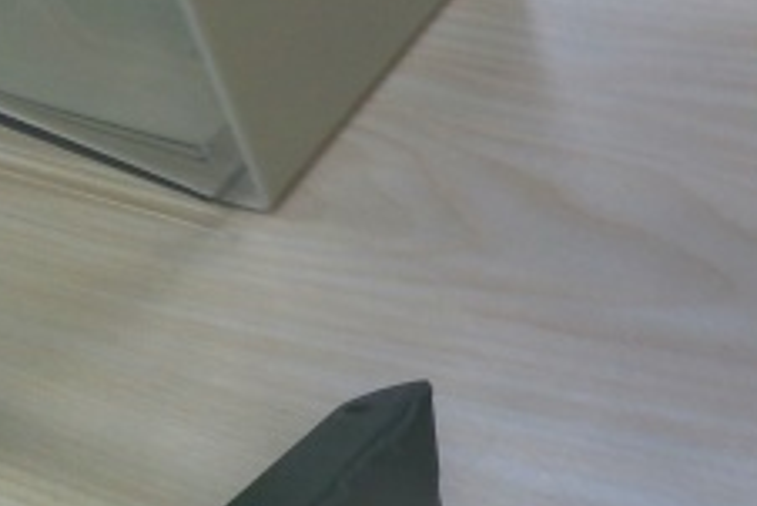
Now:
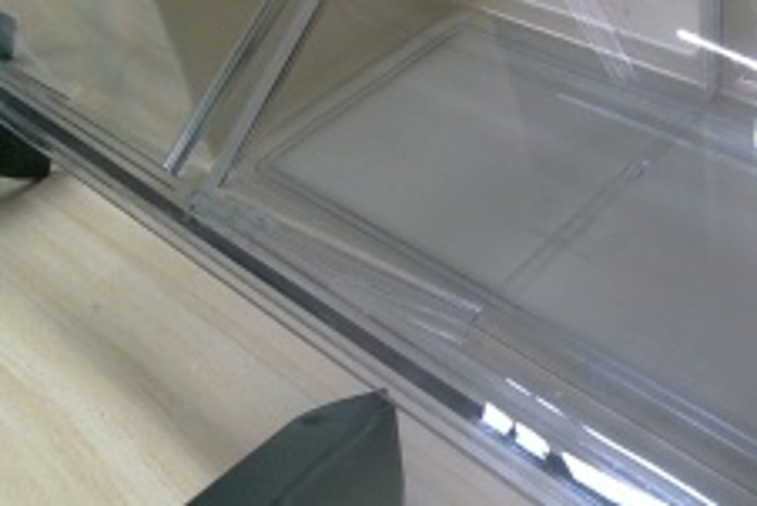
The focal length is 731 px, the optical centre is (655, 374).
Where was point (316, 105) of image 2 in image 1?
out of view
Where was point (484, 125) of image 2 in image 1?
out of view
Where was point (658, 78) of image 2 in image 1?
out of view
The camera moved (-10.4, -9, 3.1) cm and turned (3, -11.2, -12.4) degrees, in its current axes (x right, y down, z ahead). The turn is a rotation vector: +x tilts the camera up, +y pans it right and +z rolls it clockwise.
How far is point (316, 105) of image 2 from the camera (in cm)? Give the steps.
In image 1: out of view, so can't triangulate
Estimated depth ≈ 26.1 cm
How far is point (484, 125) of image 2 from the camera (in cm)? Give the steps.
In image 1: out of view, so can't triangulate
Estimated depth ≈ 24.7 cm
